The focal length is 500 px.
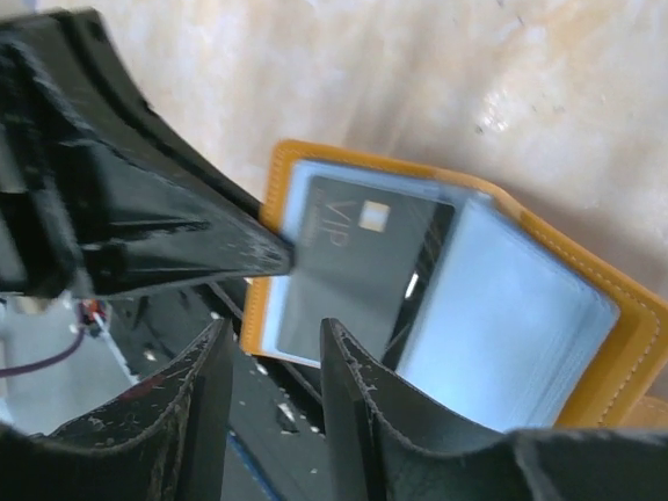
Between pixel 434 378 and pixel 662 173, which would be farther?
pixel 434 378

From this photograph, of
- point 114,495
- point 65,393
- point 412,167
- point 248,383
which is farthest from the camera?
point 65,393

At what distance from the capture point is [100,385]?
0.46 meters

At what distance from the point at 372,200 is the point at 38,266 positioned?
12.4cm

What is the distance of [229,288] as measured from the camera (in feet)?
1.06

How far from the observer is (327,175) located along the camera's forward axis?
181 mm

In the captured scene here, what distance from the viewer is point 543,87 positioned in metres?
0.18

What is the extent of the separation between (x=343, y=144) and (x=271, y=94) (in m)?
0.06

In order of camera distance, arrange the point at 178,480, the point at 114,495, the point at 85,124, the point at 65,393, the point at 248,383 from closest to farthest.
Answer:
the point at 114,495, the point at 178,480, the point at 85,124, the point at 248,383, the point at 65,393

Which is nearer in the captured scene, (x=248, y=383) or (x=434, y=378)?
(x=434, y=378)

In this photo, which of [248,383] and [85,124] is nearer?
[85,124]

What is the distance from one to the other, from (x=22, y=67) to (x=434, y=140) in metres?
0.15

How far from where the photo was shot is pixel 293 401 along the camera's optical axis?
27.9 centimetres

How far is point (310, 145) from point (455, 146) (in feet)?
0.20

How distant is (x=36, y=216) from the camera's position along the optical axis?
0.17m

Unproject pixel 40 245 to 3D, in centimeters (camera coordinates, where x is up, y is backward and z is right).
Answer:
(0.2, -17.5, -10.8)

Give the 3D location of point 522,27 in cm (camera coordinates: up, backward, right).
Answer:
(7.8, -18.3, 6.6)

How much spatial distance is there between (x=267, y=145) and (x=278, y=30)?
6.0 cm

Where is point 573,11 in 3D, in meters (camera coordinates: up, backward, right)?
(0.078, -0.171, 0.078)

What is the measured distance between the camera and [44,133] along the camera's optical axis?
0.16m

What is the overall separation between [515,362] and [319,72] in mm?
162

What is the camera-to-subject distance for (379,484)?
6.1cm

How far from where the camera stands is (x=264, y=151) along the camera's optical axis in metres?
0.28
